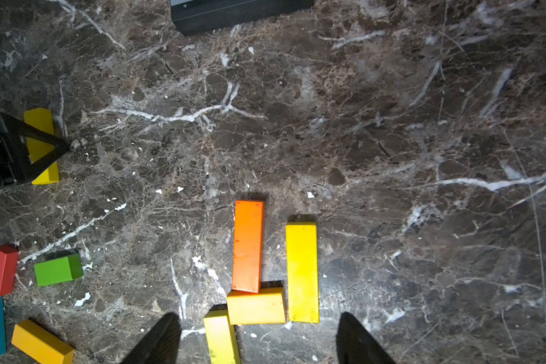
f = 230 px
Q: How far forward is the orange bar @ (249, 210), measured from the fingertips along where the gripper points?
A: ~13.9 cm
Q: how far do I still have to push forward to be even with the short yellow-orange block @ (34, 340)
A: ~12.5 cm
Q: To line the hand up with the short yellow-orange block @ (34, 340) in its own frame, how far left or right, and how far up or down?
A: 30.3 cm left; 21.8 cm down
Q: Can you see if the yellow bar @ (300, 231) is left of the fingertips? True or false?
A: false
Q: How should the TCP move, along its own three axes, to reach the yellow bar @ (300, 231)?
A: 4.2 cm right; 4.4 cm down; 12.1 cm forward
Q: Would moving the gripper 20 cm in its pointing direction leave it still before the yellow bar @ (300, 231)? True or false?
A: false
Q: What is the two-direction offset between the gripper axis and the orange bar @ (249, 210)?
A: 0.9 cm left; 3.3 cm down
